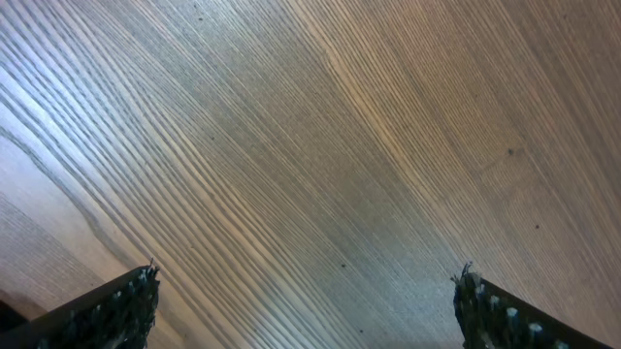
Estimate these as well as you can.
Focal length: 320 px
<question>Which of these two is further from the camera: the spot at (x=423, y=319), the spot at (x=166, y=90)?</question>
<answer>spot at (x=423, y=319)</answer>
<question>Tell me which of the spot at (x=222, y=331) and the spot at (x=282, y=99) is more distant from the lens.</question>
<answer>spot at (x=222, y=331)</answer>
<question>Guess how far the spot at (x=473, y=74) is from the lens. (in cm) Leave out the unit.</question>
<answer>25.5</answer>
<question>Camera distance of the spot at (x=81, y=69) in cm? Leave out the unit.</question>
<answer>23.5</answer>
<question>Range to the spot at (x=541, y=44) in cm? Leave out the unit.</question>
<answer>25.2</answer>
